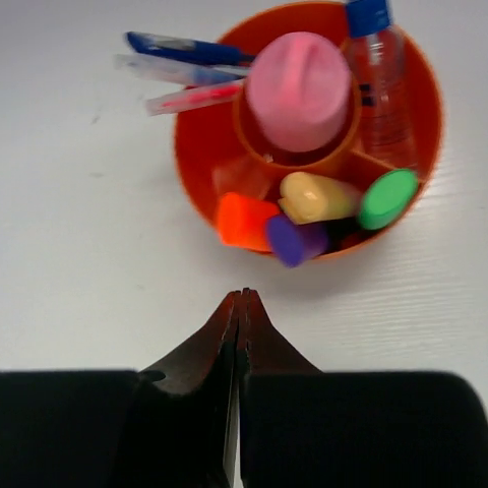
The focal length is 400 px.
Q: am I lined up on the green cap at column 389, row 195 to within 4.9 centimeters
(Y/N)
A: N
